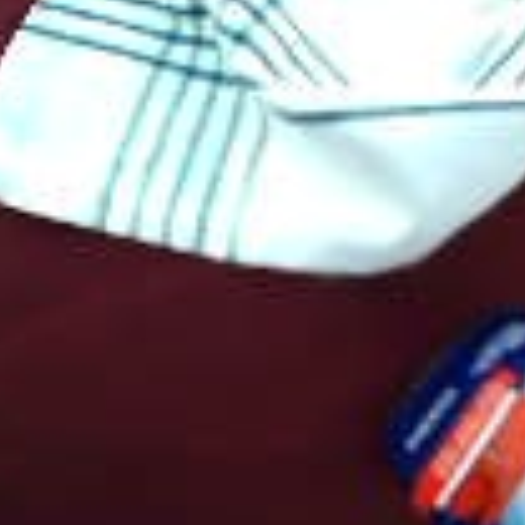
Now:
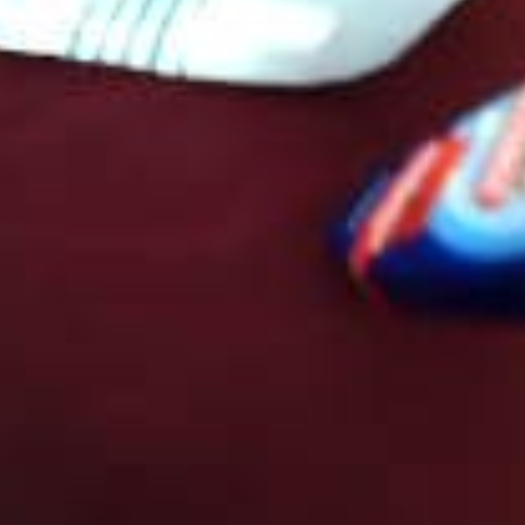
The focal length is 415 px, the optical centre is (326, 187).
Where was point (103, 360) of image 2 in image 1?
out of view
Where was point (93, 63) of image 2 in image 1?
[127, 237]
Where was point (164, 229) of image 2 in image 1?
[212, 421]
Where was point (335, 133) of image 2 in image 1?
[392, 317]
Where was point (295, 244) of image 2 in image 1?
[342, 432]
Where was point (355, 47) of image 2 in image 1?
[427, 237]
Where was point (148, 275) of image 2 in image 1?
[197, 461]
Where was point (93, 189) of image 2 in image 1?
[135, 379]
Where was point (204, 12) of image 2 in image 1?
[255, 180]
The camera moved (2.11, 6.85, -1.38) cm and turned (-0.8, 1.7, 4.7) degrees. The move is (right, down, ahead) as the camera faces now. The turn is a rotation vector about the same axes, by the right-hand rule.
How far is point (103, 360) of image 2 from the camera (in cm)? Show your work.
In image 1: out of view, so can't triangulate
Depth ≈ 12.3 cm
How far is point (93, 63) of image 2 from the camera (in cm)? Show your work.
In image 1: (127, 237)
Lens distortion: too large to triangulate
Depth ≈ 14.4 cm
